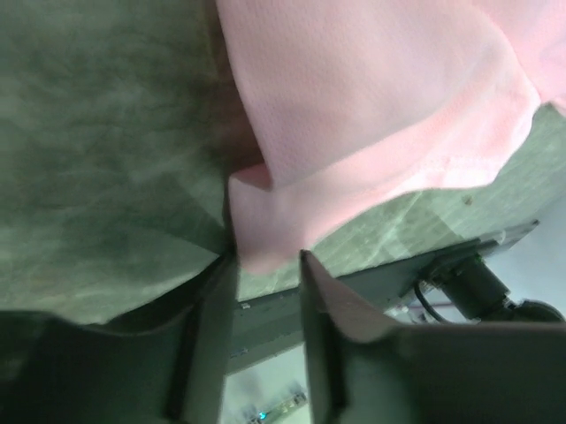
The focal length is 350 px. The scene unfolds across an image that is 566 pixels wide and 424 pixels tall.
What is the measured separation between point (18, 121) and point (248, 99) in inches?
1.95

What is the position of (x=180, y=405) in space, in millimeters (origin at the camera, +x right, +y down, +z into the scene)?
(-21, 40, 72)

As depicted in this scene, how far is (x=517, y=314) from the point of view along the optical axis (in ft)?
1.234

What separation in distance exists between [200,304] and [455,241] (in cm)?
35.1

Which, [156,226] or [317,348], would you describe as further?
[156,226]

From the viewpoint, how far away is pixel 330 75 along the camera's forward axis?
0.092 meters

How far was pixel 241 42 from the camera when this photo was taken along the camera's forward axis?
0.078 m

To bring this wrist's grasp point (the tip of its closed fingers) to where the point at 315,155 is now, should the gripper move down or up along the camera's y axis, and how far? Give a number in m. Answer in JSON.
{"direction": "up", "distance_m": 0.035}

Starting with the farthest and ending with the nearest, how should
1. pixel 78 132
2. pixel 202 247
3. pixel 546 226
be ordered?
pixel 546 226, pixel 202 247, pixel 78 132

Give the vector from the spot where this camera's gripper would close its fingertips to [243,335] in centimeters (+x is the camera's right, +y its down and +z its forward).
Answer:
(-2.0, 6.4, 8.4)

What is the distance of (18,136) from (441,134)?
0.146 meters

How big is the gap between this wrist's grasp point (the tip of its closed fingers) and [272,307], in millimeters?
88

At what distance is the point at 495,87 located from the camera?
142mm

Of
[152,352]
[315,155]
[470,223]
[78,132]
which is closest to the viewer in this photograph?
[152,352]

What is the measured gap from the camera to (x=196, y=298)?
9.0 centimetres

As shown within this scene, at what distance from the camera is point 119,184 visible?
9.2cm

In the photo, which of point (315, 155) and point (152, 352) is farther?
point (315, 155)

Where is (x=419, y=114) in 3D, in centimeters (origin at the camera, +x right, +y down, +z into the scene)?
(4.7, -3.4, 11.7)

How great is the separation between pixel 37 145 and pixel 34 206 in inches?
0.74

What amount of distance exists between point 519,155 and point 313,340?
246mm

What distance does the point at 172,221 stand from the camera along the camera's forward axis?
0.114 m

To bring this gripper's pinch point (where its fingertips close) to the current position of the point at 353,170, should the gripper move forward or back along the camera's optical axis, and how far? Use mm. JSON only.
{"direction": "back", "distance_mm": 19}

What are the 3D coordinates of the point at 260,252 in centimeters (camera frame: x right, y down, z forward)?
(-0.9, 1.6, 14.3)

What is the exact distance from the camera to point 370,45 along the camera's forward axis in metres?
0.092

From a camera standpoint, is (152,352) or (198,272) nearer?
(152,352)

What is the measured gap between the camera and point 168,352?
0.204ft
